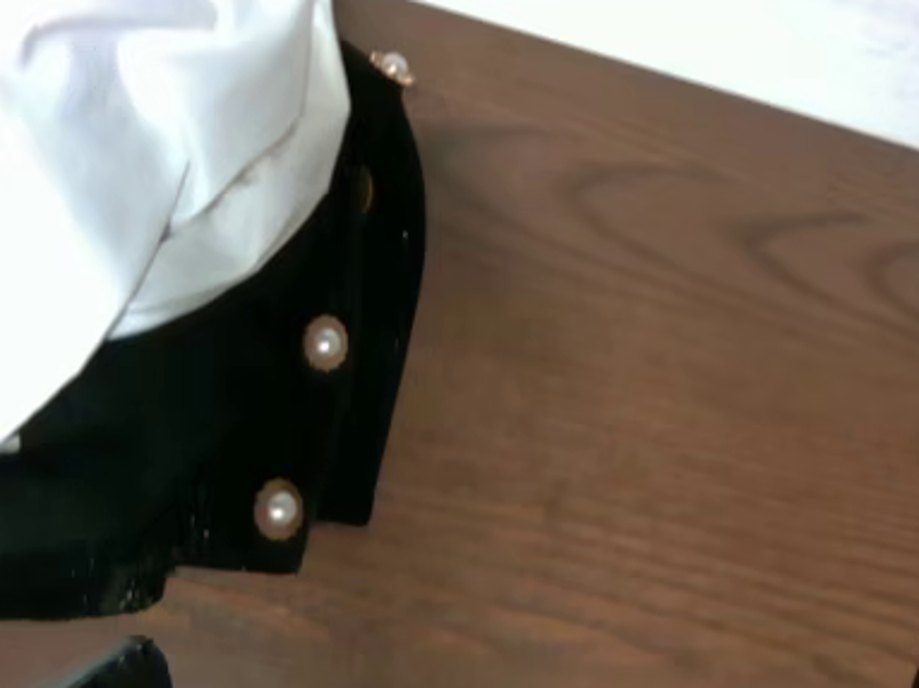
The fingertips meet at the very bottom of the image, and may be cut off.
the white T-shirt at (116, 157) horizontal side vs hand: Left.
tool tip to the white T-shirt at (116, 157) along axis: 0.186 metres.
